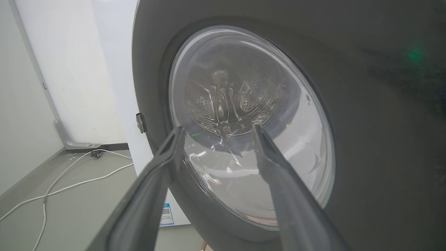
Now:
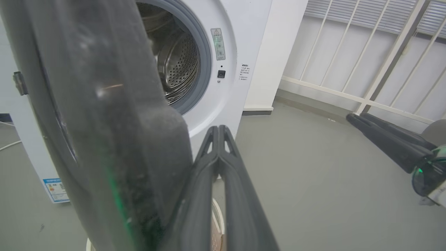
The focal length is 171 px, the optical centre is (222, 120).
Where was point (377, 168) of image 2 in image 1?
out of view
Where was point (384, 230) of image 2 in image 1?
out of view
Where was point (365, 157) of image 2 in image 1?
out of view
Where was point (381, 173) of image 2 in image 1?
out of view
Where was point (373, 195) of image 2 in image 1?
out of view
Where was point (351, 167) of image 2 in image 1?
out of view
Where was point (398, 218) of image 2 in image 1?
out of view
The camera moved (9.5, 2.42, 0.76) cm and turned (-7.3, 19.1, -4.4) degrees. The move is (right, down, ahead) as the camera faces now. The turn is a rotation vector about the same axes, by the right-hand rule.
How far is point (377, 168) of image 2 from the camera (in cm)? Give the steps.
Same point in image 1: out of view, so can't triangulate
Depth ≈ 105.7 cm
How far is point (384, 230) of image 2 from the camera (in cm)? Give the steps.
Same point in image 1: out of view, so can't triangulate
Depth ≈ 68.5 cm
